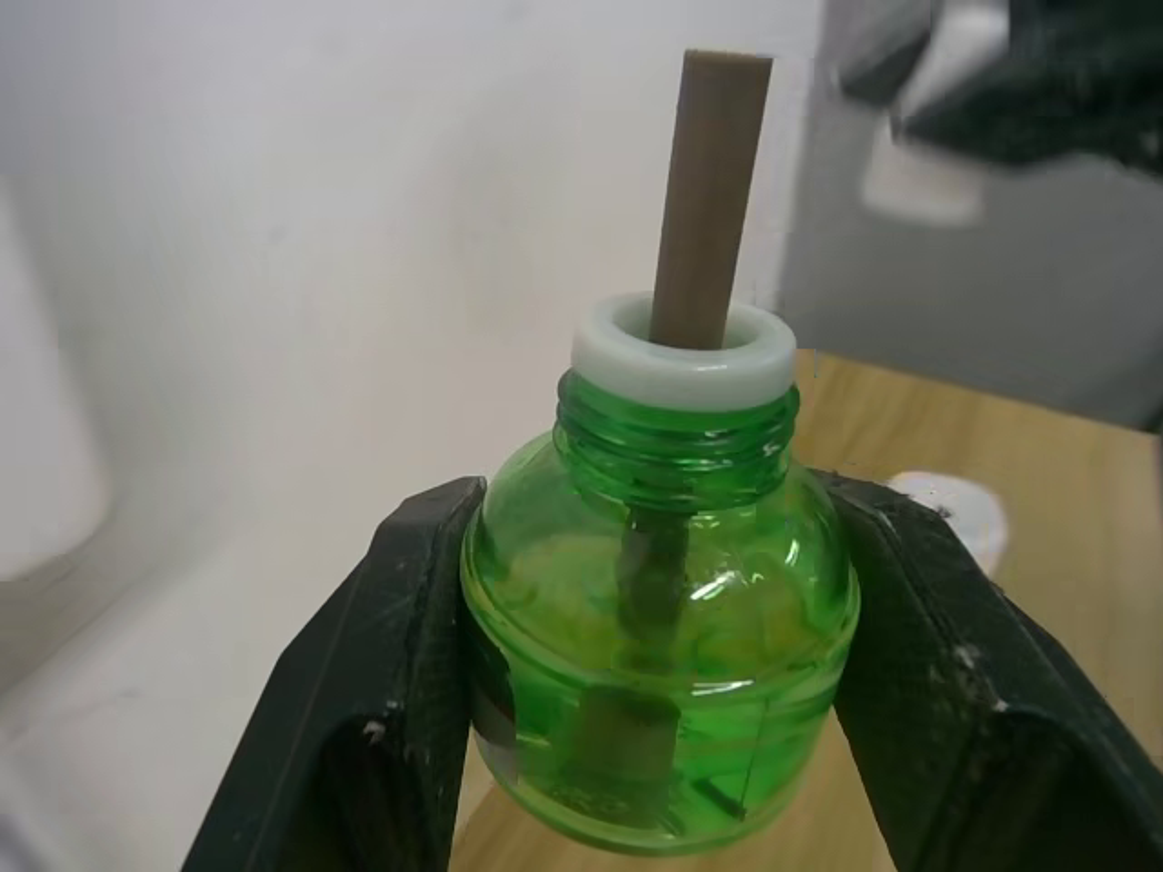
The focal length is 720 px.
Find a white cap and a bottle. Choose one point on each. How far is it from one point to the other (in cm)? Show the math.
White cap: at (749, 373), depth ≈ 6.4 cm
Bottle: at (660, 580), depth ≈ 6.8 cm
Gap across the image ≈ 2.1 cm
Depth gap = 6.8 - 6.4 = 0.4 cm
Straight-line distance = √(gap across the image² + depth gap²) = √(2.1² + 0.4²) = 2.1 cm
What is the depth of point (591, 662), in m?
0.067
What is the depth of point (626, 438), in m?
0.067
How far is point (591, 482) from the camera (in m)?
0.070
